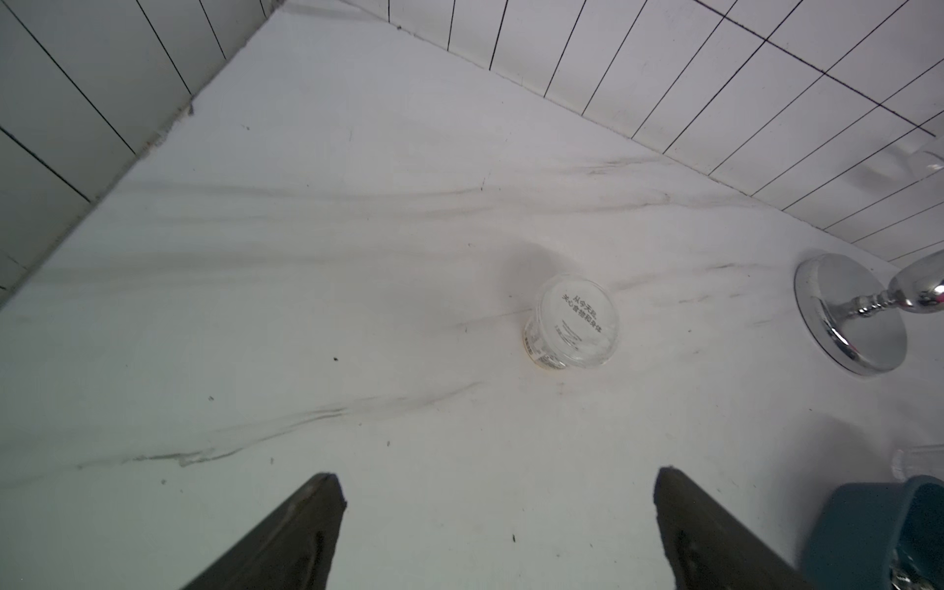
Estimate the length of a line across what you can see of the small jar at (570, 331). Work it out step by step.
True span ~ 6.6 cm
Endpoints: (570, 275), (570, 368)
Span in pixels = 368 - 275 = 93 px
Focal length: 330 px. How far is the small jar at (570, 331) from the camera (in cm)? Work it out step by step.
Distance = focal length * true span / span in pixels = 330 * 6.6 / 93 = 23.4 cm
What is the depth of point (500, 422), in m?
0.262
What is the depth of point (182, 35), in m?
0.314
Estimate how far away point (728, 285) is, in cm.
38.8
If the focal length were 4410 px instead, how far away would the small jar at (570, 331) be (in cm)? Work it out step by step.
Distance = focal length * true span / span in pixels = 4410 * 6.6 / 93 = 313.0 cm
